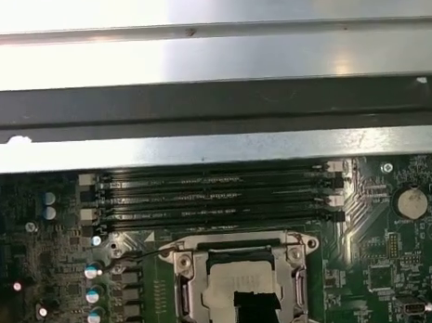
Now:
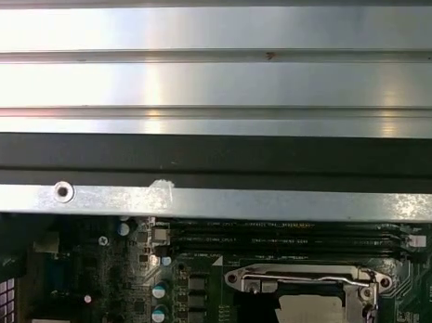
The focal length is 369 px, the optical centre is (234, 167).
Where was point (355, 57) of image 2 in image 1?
[274, 29]
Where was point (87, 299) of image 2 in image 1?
[17, 286]
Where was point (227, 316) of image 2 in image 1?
[162, 290]
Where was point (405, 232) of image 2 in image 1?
[326, 194]
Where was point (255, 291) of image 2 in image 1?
[187, 263]
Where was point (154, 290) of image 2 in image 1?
[86, 271]
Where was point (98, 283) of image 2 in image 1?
[28, 270]
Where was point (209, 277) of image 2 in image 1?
[142, 254]
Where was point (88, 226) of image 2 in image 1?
[14, 213]
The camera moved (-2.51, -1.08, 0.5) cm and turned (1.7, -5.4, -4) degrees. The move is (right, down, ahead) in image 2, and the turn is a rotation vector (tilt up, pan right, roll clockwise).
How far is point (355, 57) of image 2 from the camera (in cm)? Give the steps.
In image 1: (274, 29)
Lens distortion: small
Without the rotation = (274, 29) rotated by (-1.7, 5.4, 4) degrees = (318, 44)
Shift in x = 318 - 355 = -37 px
Pixels from centre = 318 - 234 = 84 px
Depth = (focal length · move right - pixels from centre · move ahead) / shift = (369 · (-2.51) - 84 · 0.5) / (-37) = (-926.19 - 42) / (-37) = -968.19 / (-37) = 26.2 cm
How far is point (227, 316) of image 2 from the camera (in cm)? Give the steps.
In image 1: (162, 290)
Lens distortion: small
Without the rotation = (162, 290) rotated by (-1.7, 5.4, 4) degrees = (188, 296)
Shift in x = 188 - 227 = -39 px
Pixels from centre = 188 - 234 = -46 px
Depth = (focal length · move right - pixels from centre · move ahead) / shift = (369 · (-2.51) - (-46) · 0.5) / (-39) = (-926.19 - (-23)) / (-39) = -903.19 / (-39) = 23.2 cm
